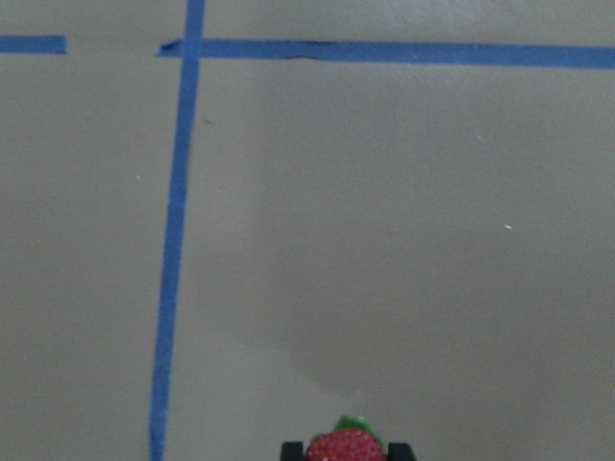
**Question:** Are the camera and the strawberry @ (346, 448) separated by more than 4.4 inches?
**Answer:** yes

**Question:** How far back from the lens is the spot at (197, 371), in inches?
**Answer:** Looks like 8.8 inches.

**Question:** Please report how much more distance separates the camera from the spot at (12, 220) than from the spot at (398, 378). In inches, please.
**Answer:** Around 1.3 inches, I think.

